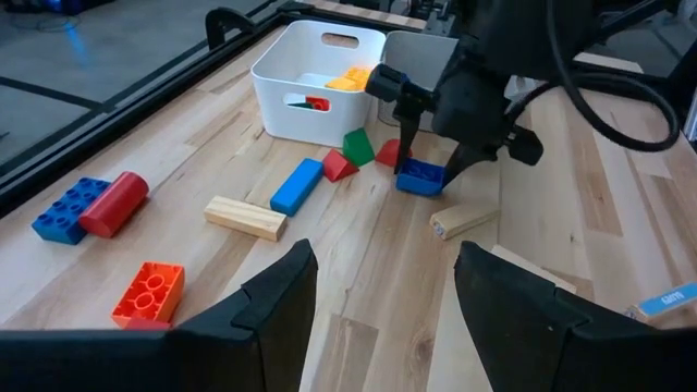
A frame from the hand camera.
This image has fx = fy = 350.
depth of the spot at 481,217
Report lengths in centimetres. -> 36.1 cm.
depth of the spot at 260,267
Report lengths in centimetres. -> 31.2 cm.
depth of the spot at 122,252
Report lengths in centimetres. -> 31.1 cm.
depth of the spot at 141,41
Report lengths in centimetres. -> 273.1 cm.
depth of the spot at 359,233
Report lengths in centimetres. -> 34.9 cm.
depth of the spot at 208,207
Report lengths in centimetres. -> 33.8 cm.
